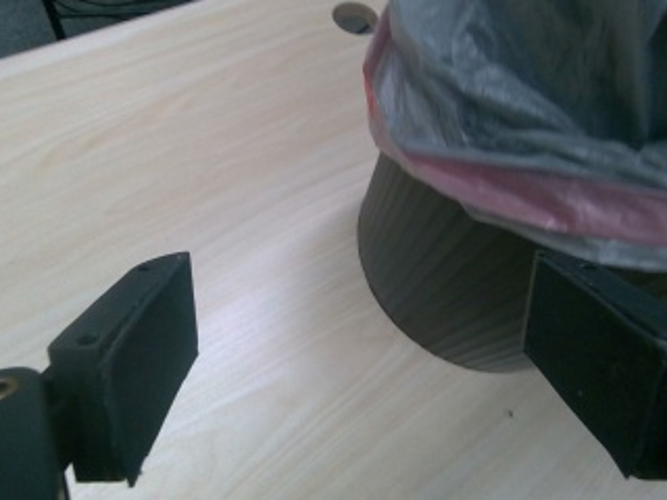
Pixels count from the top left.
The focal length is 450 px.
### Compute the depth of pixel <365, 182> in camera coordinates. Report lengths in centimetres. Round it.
37 cm.

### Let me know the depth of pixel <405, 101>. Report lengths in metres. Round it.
0.17 m.

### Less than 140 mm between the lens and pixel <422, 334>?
No.

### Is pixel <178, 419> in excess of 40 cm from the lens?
No.

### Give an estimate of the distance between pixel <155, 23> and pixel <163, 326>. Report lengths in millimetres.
416 mm.

